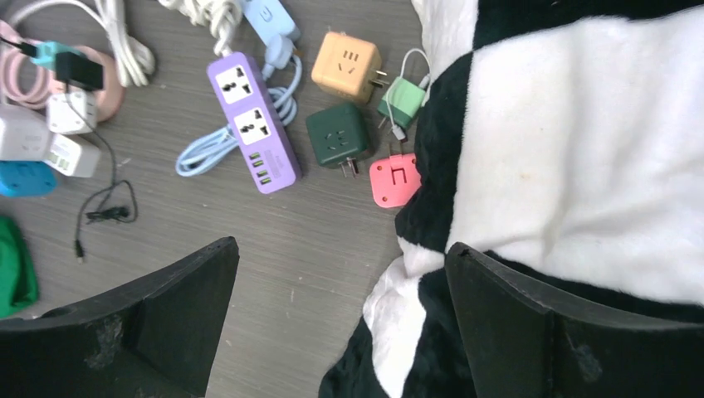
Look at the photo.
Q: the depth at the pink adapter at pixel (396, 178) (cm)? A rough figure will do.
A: 41 cm
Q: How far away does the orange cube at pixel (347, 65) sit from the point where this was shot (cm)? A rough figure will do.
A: 38 cm
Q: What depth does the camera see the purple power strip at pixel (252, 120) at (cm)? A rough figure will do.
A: 41 cm
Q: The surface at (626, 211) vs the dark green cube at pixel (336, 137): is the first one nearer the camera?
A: Yes
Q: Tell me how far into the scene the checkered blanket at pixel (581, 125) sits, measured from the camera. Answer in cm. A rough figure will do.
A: 20 cm
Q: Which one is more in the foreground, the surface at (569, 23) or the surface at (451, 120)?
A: The surface at (569, 23)
